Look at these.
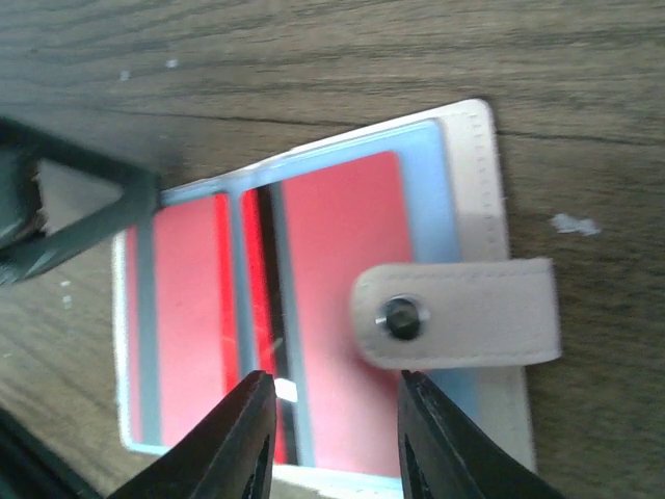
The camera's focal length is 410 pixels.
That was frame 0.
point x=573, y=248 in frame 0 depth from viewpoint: 9 cm
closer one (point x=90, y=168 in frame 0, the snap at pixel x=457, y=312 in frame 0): the snap at pixel x=457, y=312 in frame 0
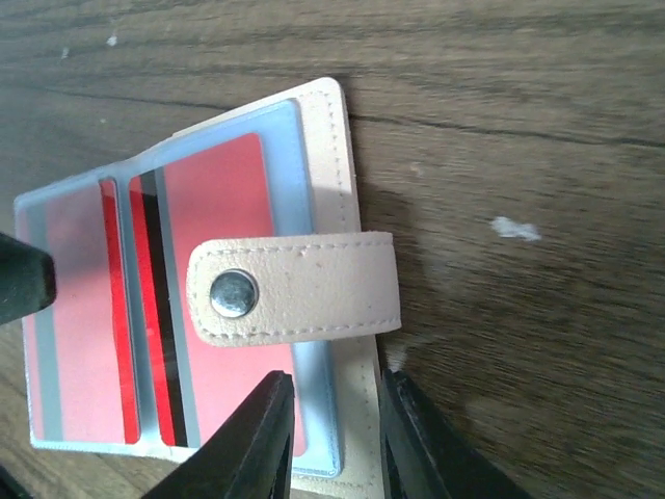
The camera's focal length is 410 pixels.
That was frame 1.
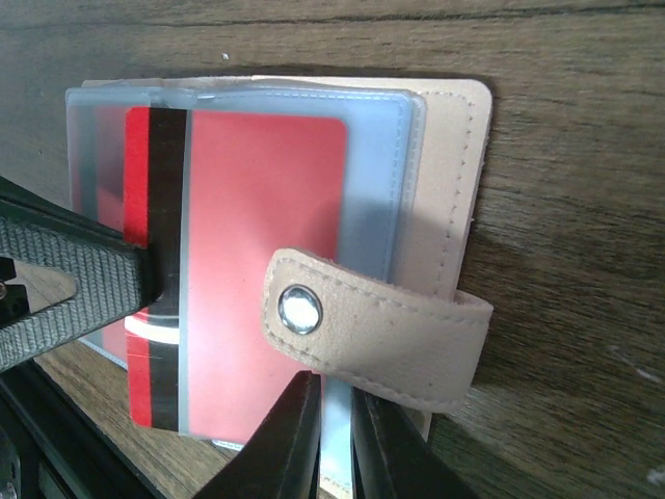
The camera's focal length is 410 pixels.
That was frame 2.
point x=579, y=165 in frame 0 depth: 9 cm
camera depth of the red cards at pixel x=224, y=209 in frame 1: 11 cm
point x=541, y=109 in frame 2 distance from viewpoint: 7 cm
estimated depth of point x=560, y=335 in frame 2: 7 cm
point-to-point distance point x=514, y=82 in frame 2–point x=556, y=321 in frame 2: 5 cm
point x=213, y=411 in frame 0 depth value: 7 cm
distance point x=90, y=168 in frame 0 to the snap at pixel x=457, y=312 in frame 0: 13 cm
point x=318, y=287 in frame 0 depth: 12 cm
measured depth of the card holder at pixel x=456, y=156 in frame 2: 8 cm
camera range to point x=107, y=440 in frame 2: 21 cm
